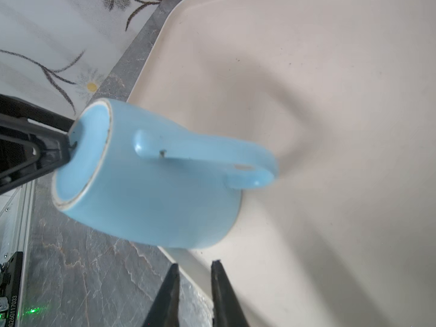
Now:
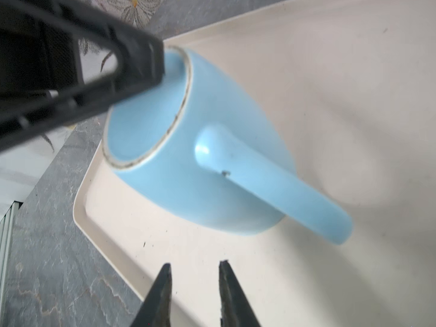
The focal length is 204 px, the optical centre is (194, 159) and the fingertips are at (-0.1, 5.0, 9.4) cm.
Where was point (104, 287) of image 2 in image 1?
[129, 247]
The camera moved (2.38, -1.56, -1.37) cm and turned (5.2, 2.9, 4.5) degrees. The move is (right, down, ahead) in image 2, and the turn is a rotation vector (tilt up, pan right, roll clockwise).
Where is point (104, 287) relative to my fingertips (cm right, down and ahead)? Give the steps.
Match in image 1: (129, 247)
Lens distortion: small
Corrected for the turn = (129, 247) rotated by (-5.2, -2.9, -4.5) degrees = (122, 277)
Shift in x = 122 − 104 = 18 px
Pixels from centre = 122 − 194 = -72 px
Depth = (focal length × move right − pixels from centre × move ahead) ÷ shift = (204 × 2.38 − (-72) × (-1.37)) ÷ 18 = (485.52 − 98.64) ÷ 18 = 386.88 ÷ 18 = 21.5 cm
Right of the camera ≈ -9.5 cm
Down from the camera ≈ 12.7 cm
From the fingertips = (right, down, depth) − fingertips = (-9.5, 12.7, 21.5) − (-0.1, 5.0, 9.4) = (-9.4, 7.7, 12.1) cm
Would the fingertips close on that exact spot? no
